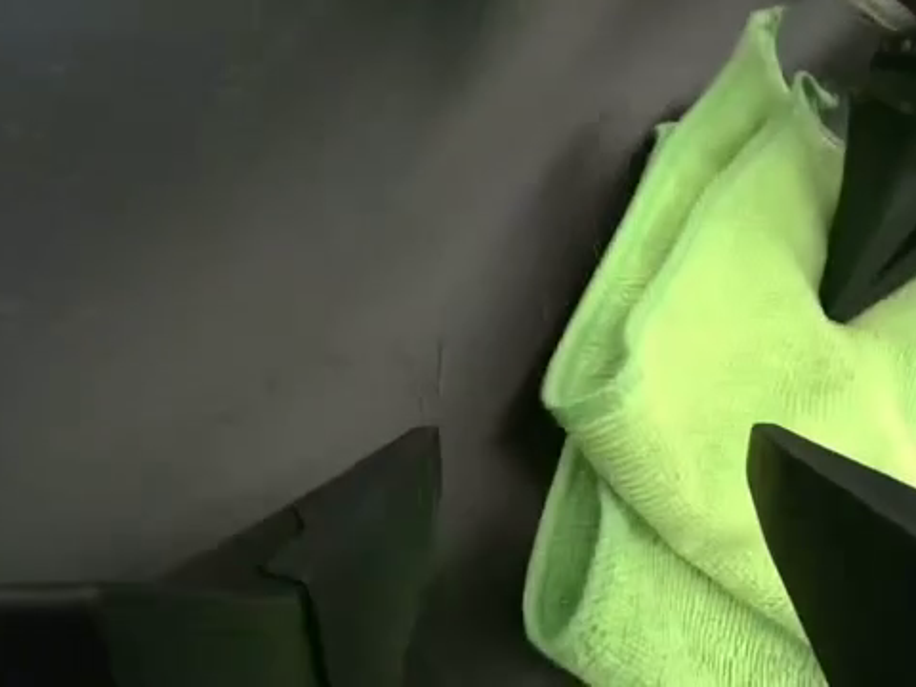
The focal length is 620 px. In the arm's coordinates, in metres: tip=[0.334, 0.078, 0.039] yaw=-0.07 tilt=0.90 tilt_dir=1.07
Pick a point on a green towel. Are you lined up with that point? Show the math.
Green towel: pixel (705, 352)
Spot straight below the gripper: (481, 509)
Gap right in the picture ~ 0.060 m
Gap up in the picture ~ 0.047 m
Picture right, in the arm's axes = (cos(yaw), sin(yaw)) = (cos(-0.07), sin(-0.07)) = (0.998, -0.070)
Picture up, in the arm's axes = (-sin(yaw), cos(yaw)) = (0.070, 0.998)
Move = gap right * picture right + gap up * picture up = 0.060 * (0.998, -0.070) + 0.047 * (0.070, 0.998) = (0.063, 0.043) m
Target = tip + move = (0.334, 0.078) + (0.063, 0.043) = (0.397, 0.121) m
Length of the move = sqrt(0.063**2 + 0.043**2) = 0.076 m
Lined up (within 0.02 m)? 0.076 >= 0.02, so no
